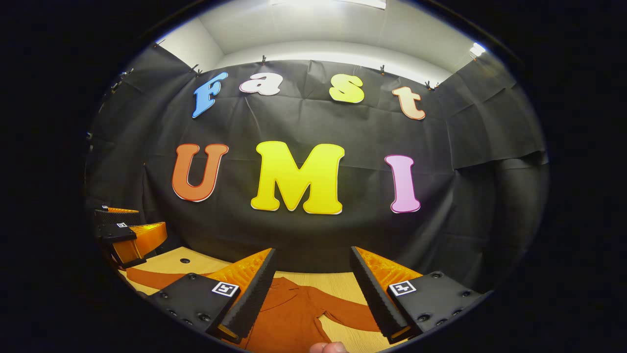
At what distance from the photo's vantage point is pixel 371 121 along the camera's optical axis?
671 millimetres

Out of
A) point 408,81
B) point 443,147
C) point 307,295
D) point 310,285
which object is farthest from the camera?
point 408,81

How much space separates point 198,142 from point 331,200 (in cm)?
67.1

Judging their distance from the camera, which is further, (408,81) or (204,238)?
(408,81)

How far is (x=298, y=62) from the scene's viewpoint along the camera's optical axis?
2.269 feet

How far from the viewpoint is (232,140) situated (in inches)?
22.85

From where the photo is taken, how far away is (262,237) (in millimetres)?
556

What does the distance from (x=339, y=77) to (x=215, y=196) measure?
932mm

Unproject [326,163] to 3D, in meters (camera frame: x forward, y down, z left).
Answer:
(0.594, -0.079, -0.048)

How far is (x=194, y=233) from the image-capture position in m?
0.539

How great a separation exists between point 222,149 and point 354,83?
788 mm

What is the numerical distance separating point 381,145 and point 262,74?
77.2 centimetres

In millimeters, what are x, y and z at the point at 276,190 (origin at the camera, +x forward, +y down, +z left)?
(567, 41, 143)

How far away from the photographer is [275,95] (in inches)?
24.87

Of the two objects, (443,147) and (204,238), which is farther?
(443,147)

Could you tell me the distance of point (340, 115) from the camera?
0.656 m

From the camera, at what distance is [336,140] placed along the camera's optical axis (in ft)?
2.043

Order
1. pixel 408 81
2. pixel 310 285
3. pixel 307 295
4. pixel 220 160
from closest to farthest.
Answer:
pixel 307 295 → pixel 310 285 → pixel 220 160 → pixel 408 81

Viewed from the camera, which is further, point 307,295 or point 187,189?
point 187,189

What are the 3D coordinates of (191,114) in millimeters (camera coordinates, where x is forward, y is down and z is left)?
(564, -397, 650)

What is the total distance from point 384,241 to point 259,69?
4.009 ft

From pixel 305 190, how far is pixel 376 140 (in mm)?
406

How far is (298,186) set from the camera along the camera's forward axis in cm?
57.1
